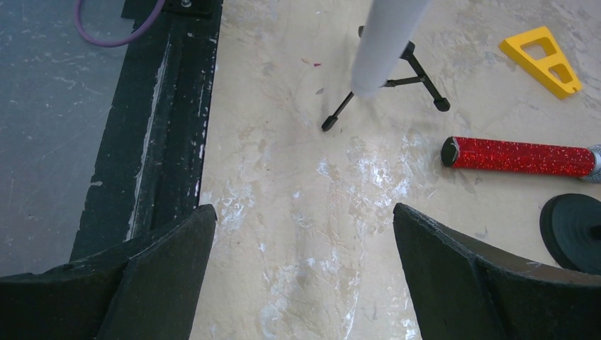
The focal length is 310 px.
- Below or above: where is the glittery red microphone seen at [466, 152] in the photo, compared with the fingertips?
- In the photo, the glittery red microphone seen at [466, 152] is above the fingertips.
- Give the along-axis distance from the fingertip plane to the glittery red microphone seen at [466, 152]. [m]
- Roughly 0.188 metres.
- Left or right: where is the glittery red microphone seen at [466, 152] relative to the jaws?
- The glittery red microphone seen at [466, 152]? right.
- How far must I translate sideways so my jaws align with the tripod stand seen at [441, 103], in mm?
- 177 millimetres to the right, roughly.
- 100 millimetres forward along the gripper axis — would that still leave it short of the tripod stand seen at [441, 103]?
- Yes
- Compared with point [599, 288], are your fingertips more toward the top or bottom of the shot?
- The fingertips are closer to the top edge than point [599, 288].
